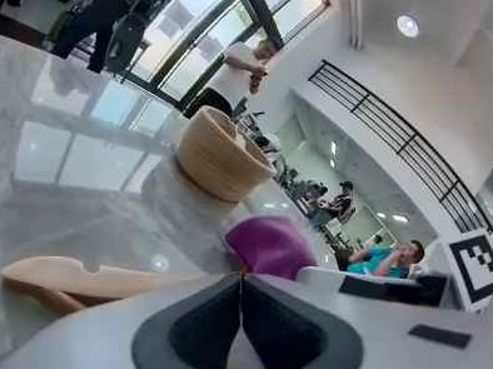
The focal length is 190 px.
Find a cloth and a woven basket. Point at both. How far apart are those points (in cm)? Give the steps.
Cloth: at (268, 244), depth: about 19.0 cm
Woven basket: at (227, 169), depth: about 27.9 cm
Difference across the image: about 9.6 cm
Depth difference = 27.9 - 19.0 = 8.9 cm
Distance = sqrt(difference across the image^2 + depth difference^2) = sqrt(9.6^2 + 8.9^2) = 13.1 cm
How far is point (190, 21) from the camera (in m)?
2.542
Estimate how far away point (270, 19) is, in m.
3.158
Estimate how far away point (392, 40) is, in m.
3.683
